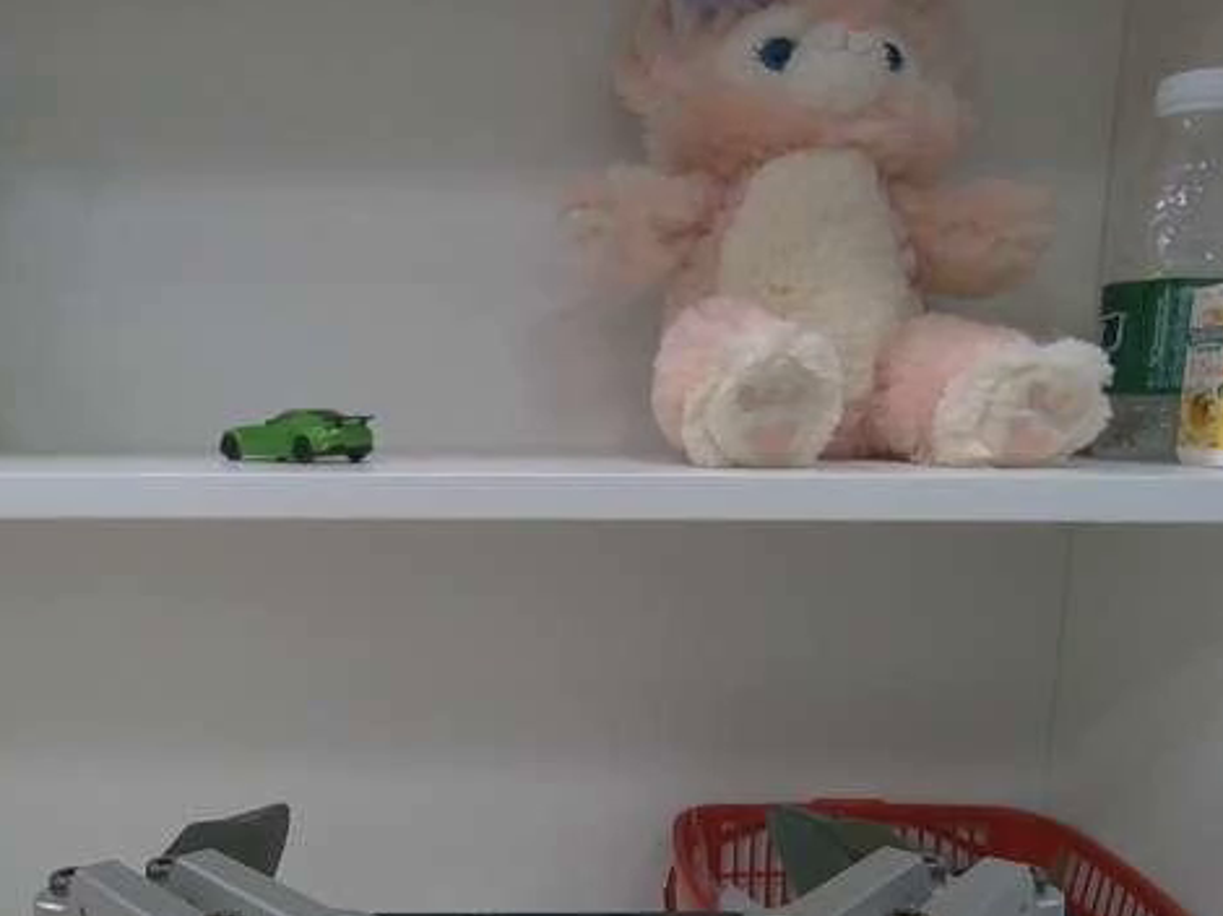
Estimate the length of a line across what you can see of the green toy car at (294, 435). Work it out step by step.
True size ~ 7.6 cm
Endpoints: (222, 435), (373, 435)
Size in the image = 373 - 222 = 151 px
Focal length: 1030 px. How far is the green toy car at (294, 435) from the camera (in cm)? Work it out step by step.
Distance from the camera = focal length * true size / size in the image = 1030 * 7.6 / 151 = 51.8 cm
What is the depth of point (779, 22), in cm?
50.8
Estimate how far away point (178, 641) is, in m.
0.67
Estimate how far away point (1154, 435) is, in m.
0.49
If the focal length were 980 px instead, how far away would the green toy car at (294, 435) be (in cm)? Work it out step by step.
Distance from the camera = focal length * true size / size in the image = 980 * 7.6 / 151 = 49.3 cm
